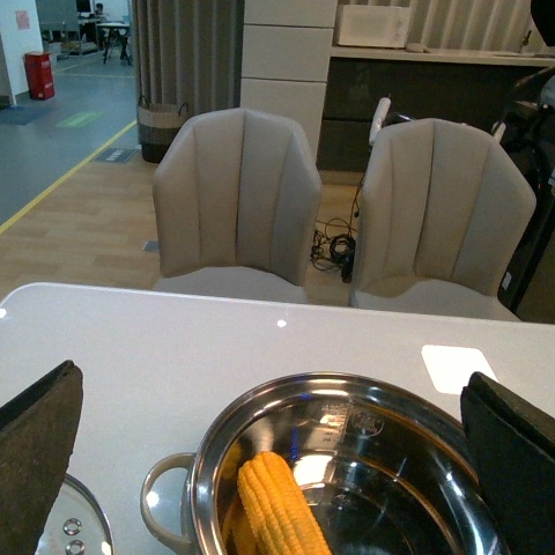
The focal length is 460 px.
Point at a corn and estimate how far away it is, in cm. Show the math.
Position in the image: (283, 525)
Endpoints: (251, 525), (304, 498)
Size in the image = √((304 − 251)² + (525 − 498)²) = 59 px
Real size ≈ 4.5 cm
Distance from the camera = focal length × real size / size in the image = 460 × 4.5 / 59 = 35.1 cm
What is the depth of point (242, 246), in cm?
146.8
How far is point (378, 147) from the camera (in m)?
1.281
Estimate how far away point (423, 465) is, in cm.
38.9
